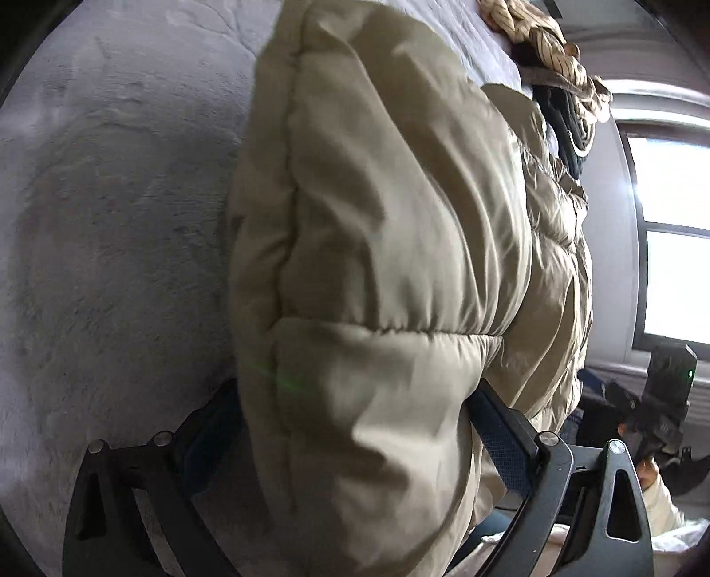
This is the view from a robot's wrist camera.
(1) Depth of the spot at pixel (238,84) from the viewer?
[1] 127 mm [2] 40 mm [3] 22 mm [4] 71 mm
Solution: 4
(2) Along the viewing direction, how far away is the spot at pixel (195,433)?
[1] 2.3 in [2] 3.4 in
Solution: 1
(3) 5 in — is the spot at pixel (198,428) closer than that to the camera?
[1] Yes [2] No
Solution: 1
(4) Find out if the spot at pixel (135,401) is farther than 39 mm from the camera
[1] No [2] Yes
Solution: 2
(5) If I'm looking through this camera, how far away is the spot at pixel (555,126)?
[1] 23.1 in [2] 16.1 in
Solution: 2
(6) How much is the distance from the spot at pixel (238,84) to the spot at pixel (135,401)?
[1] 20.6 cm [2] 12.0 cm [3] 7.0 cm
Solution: 2
